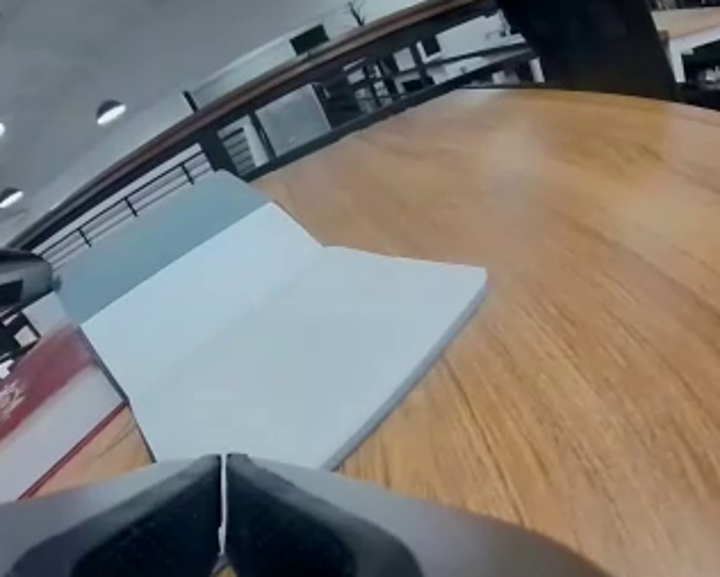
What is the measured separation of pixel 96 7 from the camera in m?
2.603

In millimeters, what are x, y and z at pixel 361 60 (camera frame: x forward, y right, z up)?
(877, 40, 621)

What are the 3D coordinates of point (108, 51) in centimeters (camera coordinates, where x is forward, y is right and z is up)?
(326.1, -314.6, 337.4)

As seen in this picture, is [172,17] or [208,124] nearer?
[208,124]

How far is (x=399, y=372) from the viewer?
6.75 inches

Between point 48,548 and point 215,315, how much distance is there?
218 mm

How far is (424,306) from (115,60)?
5665mm

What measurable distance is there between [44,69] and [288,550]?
541.6 cm

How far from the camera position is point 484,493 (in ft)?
0.402

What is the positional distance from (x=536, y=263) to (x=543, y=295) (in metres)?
0.030

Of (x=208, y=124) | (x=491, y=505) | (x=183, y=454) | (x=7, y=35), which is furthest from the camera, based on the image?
(x=7, y=35)

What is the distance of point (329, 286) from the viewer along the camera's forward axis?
0.829 feet

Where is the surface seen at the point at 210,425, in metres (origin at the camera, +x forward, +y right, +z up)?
(0.168, -0.077, -0.076)

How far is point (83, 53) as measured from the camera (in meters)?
2.974

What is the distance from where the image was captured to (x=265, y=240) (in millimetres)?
290

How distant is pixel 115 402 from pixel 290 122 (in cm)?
588.4

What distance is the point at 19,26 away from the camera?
1928mm

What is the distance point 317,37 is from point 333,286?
642.3 cm

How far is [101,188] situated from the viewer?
0.827 meters

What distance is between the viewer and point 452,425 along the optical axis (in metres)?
0.151

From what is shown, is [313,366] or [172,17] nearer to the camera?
[313,366]

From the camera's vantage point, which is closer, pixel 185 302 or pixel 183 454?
pixel 183 454

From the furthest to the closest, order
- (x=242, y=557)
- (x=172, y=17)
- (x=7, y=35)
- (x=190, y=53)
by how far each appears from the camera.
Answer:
(x=190, y=53)
(x=172, y=17)
(x=7, y=35)
(x=242, y=557)
